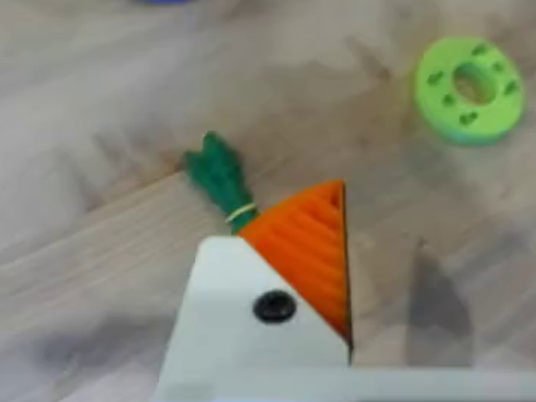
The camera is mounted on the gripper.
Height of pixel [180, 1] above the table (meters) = 0.000
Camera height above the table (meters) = 0.352
